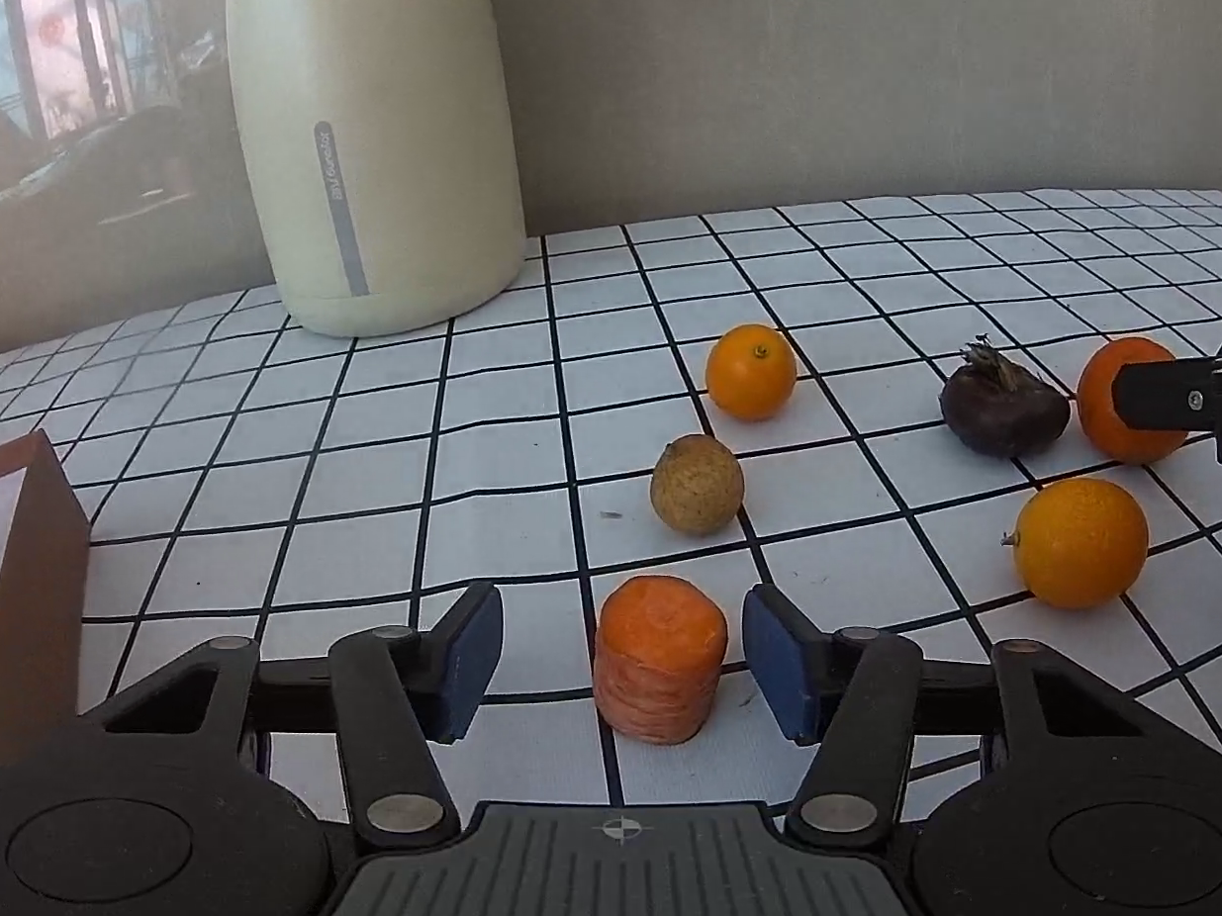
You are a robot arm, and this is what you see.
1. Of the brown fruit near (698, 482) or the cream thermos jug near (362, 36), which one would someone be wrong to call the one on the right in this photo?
the cream thermos jug
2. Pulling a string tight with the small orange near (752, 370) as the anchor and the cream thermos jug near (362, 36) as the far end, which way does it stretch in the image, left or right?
left
